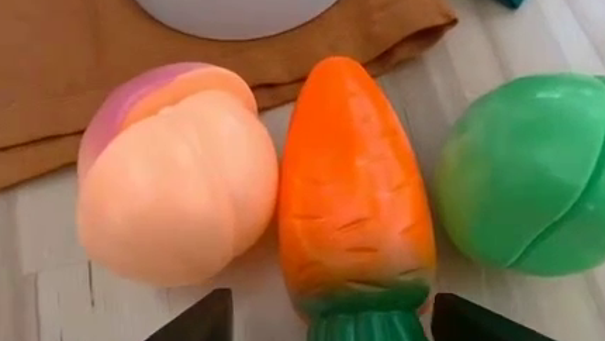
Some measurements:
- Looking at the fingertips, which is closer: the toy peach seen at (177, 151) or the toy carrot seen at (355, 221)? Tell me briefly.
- Should be the toy carrot.
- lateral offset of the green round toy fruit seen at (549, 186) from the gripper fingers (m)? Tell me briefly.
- About 0.045 m to the right, I think.
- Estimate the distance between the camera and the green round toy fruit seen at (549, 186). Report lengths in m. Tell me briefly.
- About 0.095 m.
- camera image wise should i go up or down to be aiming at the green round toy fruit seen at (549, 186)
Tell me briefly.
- Go up.
